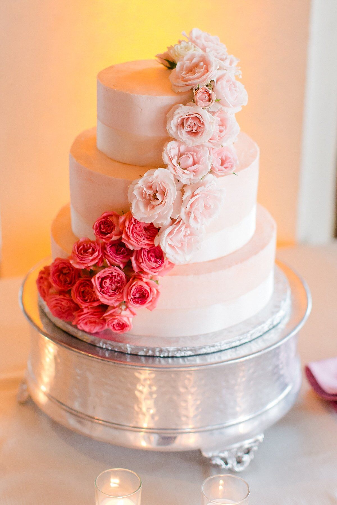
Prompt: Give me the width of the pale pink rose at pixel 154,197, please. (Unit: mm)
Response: 66 mm

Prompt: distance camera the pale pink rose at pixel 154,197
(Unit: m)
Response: 1.02 m

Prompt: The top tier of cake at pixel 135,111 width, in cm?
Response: 13 cm

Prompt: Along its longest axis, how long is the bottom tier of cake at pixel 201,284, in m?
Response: 0.29 m

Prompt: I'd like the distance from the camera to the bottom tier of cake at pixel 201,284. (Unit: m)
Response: 1.08 m

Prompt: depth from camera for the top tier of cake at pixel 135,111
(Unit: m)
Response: 1.05 m

